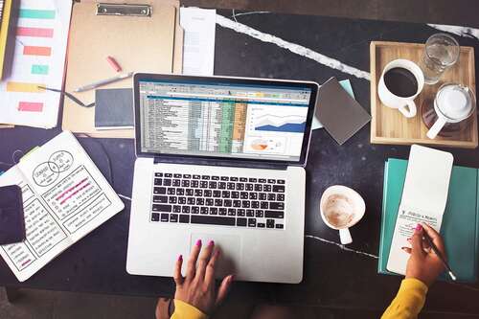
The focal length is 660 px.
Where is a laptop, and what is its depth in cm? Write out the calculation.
Location: (220, 174)
Edges: (218, 276), (220, 77)
Span in the image = sqrt((220 - 218)^2 + (276 - 77)^2) = 199 px
Physical span: about 40.4 cm
Distance = focal length * physical span / span in the image = 660 * 40.4 / 199 = 134.0 cm
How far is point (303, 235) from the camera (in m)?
1.344
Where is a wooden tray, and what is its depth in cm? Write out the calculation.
Location: (415, 125)
Edges: (370, 49), (474, 148)
Span in the image = sqrt((474 - 370)^2 + (148 - 49)^2) = 144 px
Physical span: about 30.7 cm
Distance = focal length * physical span / span in the image = 660 * 30.7 / 144 = 140.7 cm
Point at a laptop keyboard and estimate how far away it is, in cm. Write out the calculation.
Location: (218, 200)
Edges: (152, 196), (284, 204)
Span in the image = sqrt((284 - 152)^2 + (204 - 196)^2) = 132 px
Physical span: about 26.9 cm
Distance = focal length * physical span / span in the image = 660 * 26.9 / 132 = 134.5 cm
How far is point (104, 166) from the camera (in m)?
1.386
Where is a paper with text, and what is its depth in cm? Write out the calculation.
Location: (421, 199)
Edges: (395, 271), (438, 150)
Span in the image = sqrt((438 - 395)^2 + (271 - 150)^2) = 128 px
Physical span: about 26.5 cm
Distance = focal length * physical span / span in the image = 660 * 26.5 / 128 = 136.6 cm
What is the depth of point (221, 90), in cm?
124.7
